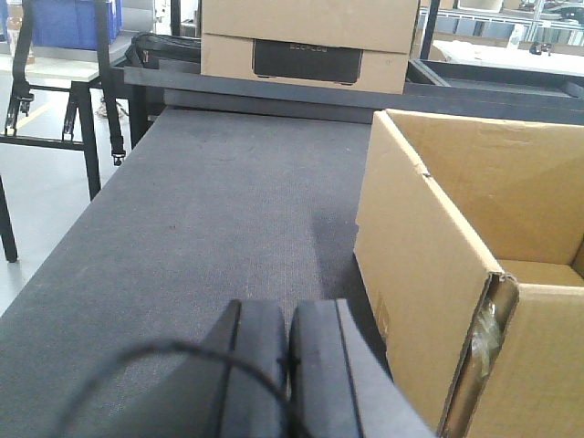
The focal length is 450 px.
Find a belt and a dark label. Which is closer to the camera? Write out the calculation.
Belt: pixel (210, 227), depth ≈ 62.6 cm
Dark label: pixel (307, 63), depth ≈ 102.2 cm
Depths: 62.6 < 102.2
Closer: belt
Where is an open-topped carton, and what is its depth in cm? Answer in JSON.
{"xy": [428, 275], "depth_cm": 33.1}
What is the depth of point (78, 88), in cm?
137.8
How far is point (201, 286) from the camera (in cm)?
51.5
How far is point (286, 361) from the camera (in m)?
0.087
